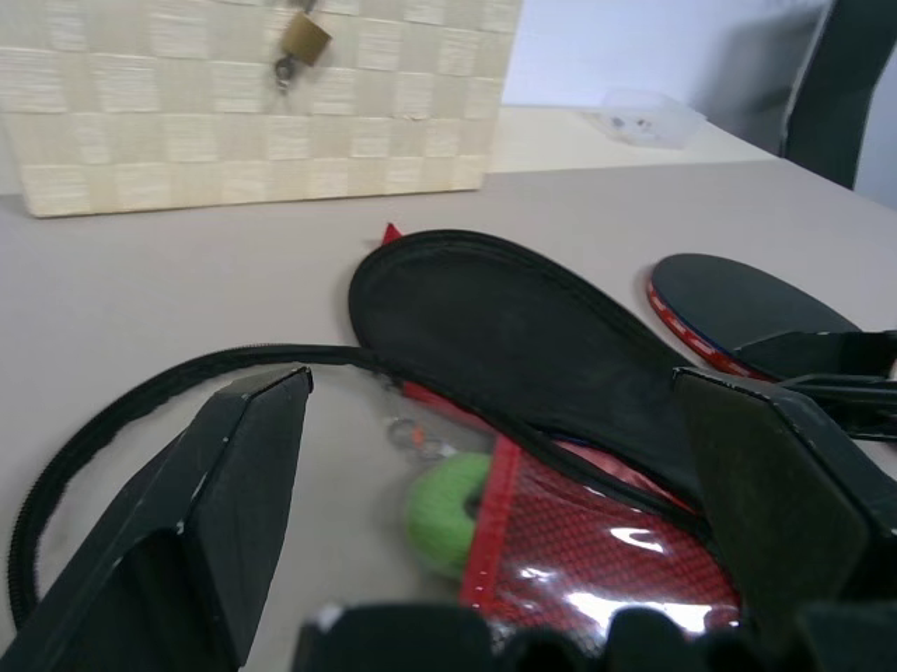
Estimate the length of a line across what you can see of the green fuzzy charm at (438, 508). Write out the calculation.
True span ≈ 2.5 cm
Edges: (409, 502), (473, 517)
Span in the image = √((473 - 409)² + (517 - 502)²) = 66 px
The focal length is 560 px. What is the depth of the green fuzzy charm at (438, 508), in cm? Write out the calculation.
Distance from the camera = focal length × true span / span in the image = 560 × 2.5 / 66 = 21.2 cm
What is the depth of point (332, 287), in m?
0.332
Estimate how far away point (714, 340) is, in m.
0.346
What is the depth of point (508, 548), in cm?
19.8
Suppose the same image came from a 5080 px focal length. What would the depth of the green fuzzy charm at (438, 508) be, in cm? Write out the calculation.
Distance from the camera = focal length × true span / span in the image = 5080 × 2.5 / 66 = 192.4 cm
